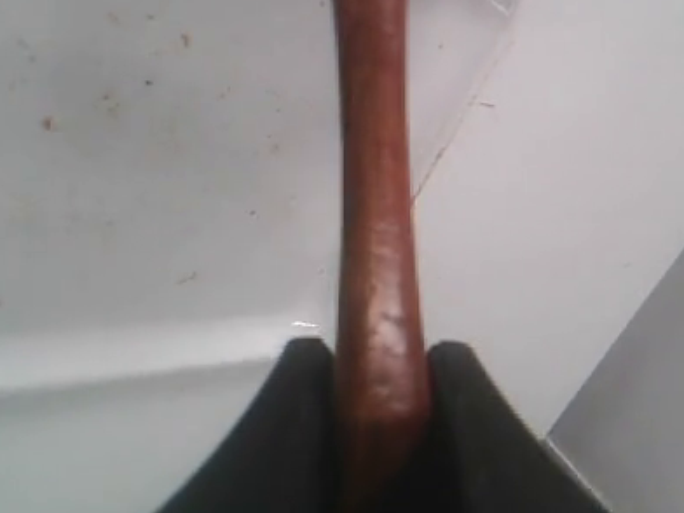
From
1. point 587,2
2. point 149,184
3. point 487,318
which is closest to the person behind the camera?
point 149,184

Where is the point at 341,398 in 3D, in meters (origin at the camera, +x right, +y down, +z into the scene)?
(0.000, 0.016, 0.101)

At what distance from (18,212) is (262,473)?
0.191 meters

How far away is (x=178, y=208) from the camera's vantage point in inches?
11.40

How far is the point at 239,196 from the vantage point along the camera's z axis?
303 mm

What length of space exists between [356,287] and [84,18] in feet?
0.524

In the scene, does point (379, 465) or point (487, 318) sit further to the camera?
point (487, 318)

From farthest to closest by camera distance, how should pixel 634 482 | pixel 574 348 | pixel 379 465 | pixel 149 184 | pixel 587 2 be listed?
pixel 634 482
pixel 574 348
pixel 587 2
pixel 149 184
pixel 379 465

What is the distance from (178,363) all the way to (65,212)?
9.6cm

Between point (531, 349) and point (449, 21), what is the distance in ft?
0.910

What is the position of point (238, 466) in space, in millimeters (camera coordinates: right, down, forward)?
(-10, 21, 89)

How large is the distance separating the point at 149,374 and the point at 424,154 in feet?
0.454

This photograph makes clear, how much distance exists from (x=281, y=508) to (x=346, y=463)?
19 mm

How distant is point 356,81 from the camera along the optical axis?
104mm

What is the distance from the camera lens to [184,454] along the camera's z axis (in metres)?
0.379

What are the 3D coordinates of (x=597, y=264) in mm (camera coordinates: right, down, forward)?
(155, 5, 516)

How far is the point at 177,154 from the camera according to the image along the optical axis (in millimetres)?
275

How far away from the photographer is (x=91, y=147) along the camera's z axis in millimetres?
254

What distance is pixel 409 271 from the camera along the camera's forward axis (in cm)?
10.3

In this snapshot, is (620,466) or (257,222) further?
(620,466)

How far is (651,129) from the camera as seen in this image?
45.5 centimetres

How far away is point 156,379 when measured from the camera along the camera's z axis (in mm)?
337

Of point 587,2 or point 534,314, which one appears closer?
point 587,2
